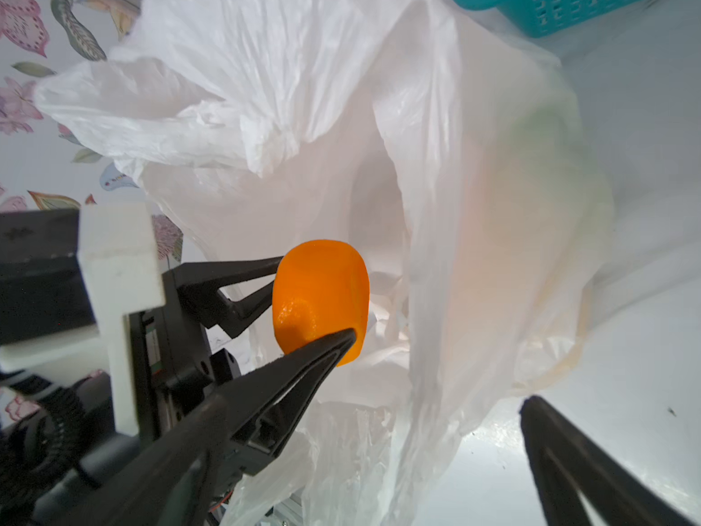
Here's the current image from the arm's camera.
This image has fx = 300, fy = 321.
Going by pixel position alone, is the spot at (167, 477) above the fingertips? no
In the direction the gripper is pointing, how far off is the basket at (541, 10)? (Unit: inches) 8.0 inches
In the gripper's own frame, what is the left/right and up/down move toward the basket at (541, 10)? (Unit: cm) right: 12.8 centimetres, up: 13.0 centimetres
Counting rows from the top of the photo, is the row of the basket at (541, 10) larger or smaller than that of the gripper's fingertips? smaller
